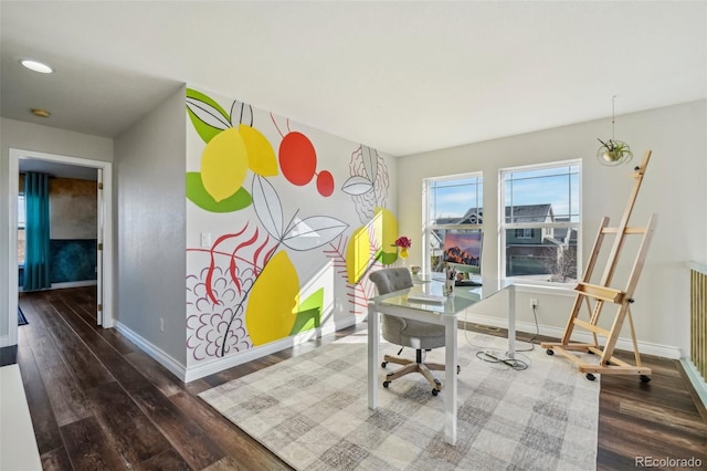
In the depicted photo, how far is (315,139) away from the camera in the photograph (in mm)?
3705

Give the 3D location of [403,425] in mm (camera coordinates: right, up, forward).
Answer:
(329, -1242, 1979)

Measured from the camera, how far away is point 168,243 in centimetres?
282

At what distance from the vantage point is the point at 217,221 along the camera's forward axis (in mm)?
2773

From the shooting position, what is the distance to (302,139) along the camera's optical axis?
3.54 metres

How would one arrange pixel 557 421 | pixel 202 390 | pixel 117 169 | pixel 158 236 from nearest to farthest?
1. pixel 557 421
2. pixel 202 390
3. pixel 158 236
4. pixel 117 169

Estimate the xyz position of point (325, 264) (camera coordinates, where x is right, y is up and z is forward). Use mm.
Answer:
(-356, -370, 3816)

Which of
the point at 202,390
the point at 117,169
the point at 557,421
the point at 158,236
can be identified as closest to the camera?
the point at 557,421

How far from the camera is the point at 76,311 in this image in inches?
189

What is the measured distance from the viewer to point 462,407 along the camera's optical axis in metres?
2.19

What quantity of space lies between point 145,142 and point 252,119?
127cm

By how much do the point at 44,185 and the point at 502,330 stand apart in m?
9.24

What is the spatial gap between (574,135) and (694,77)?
1.07 metres

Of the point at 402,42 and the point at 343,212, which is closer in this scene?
the point at 402,42

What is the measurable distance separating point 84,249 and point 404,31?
871 cm

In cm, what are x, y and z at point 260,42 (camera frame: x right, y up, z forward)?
(-64, 132, 207)

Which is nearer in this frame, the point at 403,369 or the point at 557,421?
the point at 557,421

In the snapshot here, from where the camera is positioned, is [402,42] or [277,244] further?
[277,244]

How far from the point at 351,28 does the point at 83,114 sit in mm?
3154

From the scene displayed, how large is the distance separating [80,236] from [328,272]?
22.9 feet

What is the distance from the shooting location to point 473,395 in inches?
92.5

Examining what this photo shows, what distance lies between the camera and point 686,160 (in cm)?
299

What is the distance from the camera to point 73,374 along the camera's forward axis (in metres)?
2.69
